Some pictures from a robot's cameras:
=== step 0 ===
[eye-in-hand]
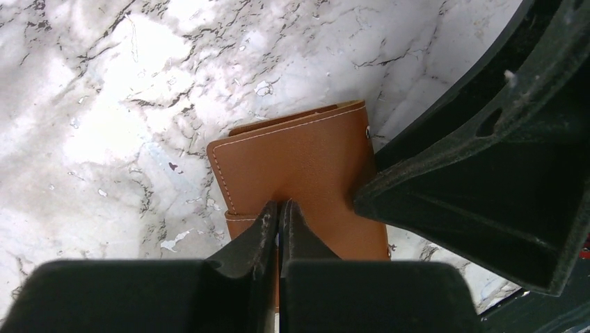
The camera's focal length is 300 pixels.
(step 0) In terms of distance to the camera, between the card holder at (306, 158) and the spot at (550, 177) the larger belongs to the card holder at (306, 158).
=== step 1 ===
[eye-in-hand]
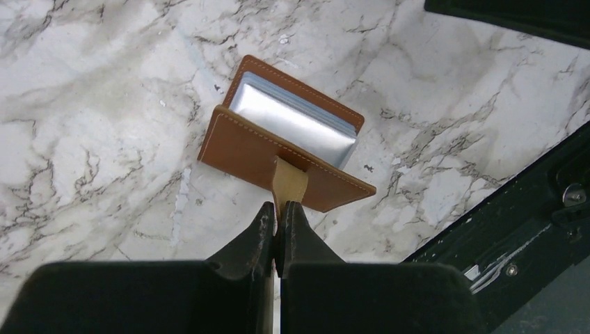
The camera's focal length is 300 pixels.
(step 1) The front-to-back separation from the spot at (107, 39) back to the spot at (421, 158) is 6.7 centimetres.
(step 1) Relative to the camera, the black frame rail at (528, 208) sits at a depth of 30.0 centimetres.
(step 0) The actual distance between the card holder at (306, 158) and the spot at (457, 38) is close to 10.3 centimetres.
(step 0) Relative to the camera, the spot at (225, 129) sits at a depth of 15.4 centimetres.
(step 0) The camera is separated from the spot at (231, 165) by 14.4 centimetres.
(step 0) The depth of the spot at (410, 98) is 16.2 centimetres.
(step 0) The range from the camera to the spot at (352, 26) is 14.7 centimetres.
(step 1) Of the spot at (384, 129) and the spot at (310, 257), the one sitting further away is the spot at (384, 129).
